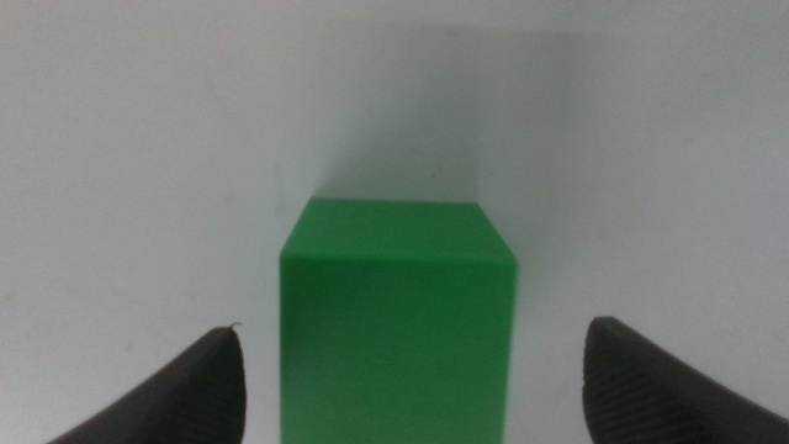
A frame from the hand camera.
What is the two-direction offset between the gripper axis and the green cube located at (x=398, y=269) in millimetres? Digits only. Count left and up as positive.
(3, 19)
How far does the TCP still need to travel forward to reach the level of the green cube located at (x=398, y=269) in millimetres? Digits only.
8
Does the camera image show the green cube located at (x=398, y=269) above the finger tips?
yes
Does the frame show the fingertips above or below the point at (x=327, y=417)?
above
